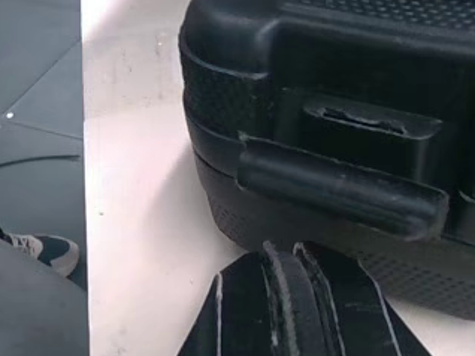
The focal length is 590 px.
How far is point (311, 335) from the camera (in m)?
0.07
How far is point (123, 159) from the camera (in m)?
0.15
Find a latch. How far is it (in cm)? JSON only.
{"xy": [348, 180], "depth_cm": 8.6}
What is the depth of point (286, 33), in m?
0.08
